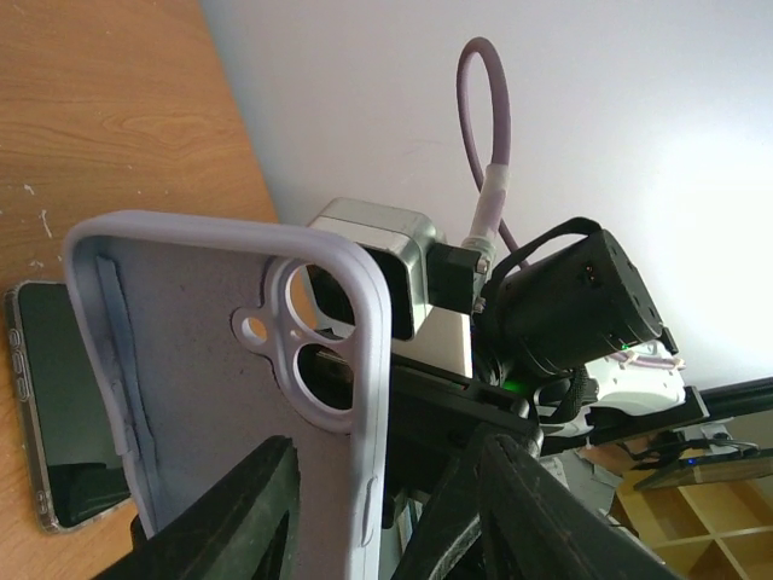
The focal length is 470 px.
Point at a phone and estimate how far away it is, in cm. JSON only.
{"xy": [76, 471], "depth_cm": 28.0}
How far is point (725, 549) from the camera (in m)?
3.397
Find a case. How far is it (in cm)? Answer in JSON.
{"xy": [167, 286], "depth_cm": 10.1}
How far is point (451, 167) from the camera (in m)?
0.728
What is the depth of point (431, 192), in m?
0.741
